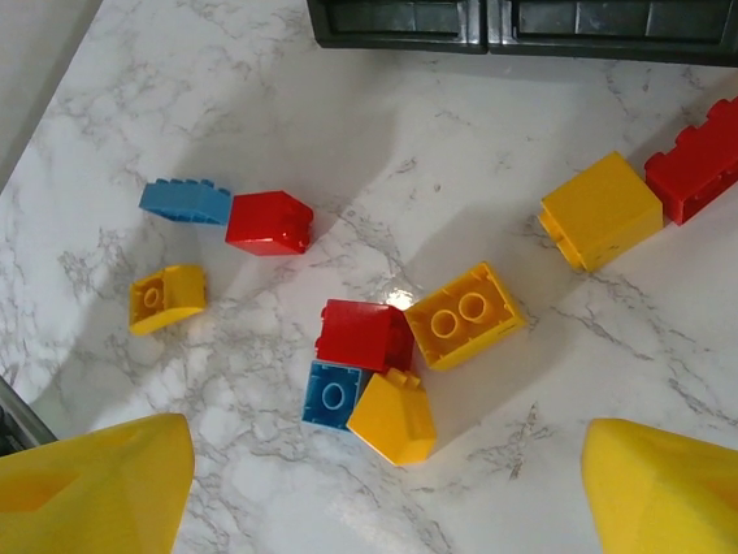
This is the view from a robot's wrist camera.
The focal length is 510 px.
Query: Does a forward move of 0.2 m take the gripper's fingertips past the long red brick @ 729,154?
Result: yes
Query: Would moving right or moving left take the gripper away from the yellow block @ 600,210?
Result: left
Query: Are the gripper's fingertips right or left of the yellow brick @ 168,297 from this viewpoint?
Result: right
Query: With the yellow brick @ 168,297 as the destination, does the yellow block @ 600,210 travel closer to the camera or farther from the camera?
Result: farther
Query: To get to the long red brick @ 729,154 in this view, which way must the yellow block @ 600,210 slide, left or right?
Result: right
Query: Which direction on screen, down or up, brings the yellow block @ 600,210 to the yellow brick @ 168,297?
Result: down
